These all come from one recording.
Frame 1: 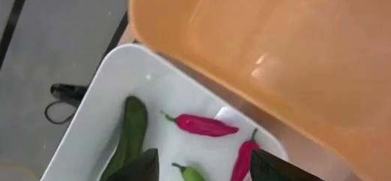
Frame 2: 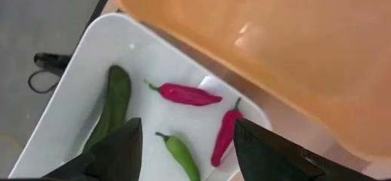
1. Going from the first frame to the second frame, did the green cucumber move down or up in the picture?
up
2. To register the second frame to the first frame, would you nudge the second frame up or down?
down
